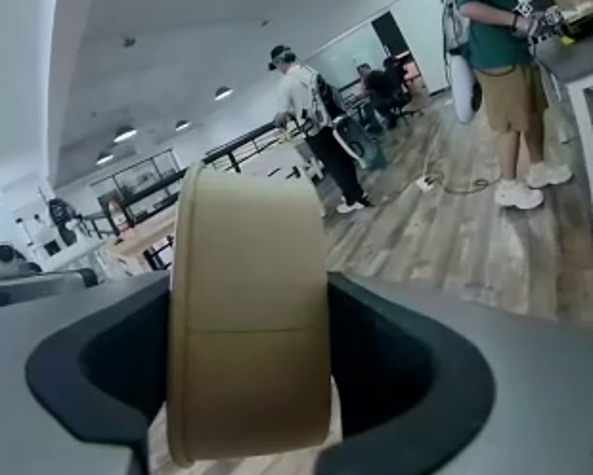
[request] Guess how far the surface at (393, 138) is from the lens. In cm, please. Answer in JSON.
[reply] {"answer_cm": 415.3}
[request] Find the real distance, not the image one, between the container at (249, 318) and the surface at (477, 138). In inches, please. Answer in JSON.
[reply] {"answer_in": 129.2}
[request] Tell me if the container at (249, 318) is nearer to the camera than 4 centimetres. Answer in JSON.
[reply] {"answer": false}
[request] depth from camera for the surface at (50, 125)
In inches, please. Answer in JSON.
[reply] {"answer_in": 97.0}
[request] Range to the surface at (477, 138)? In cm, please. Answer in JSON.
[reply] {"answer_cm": 263.7}
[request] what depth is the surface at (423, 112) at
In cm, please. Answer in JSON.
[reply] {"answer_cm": 465.3}
